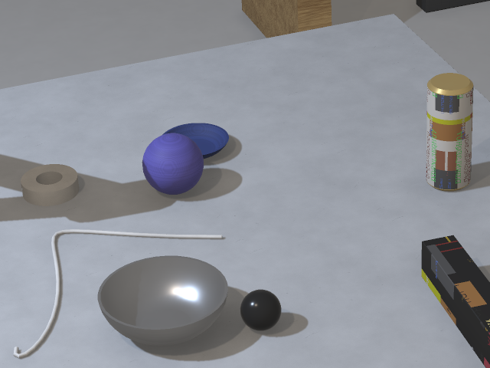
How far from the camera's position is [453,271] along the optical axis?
1.594m

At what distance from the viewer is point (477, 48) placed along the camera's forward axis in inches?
146.41

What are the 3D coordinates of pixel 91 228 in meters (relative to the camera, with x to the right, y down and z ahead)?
(-0.179, 0.052, 1.792)

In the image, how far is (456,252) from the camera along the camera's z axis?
162.5cm

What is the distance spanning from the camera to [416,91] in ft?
6.735

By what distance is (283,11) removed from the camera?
3.647m

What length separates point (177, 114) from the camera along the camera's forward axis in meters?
2.030

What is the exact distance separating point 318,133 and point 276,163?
0.305 ft

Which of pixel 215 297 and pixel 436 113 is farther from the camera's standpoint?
pixel 436 113

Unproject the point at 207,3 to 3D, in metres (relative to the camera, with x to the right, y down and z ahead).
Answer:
(-0.099, -0.473, 4.035)

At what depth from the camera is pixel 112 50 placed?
3.814 meters

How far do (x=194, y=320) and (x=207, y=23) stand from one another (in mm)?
2443

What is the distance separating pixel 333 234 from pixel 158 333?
300 mm

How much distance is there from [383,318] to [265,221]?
0.773 ft

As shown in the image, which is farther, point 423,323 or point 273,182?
point 273,182

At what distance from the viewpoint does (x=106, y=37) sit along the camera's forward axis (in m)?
3.879
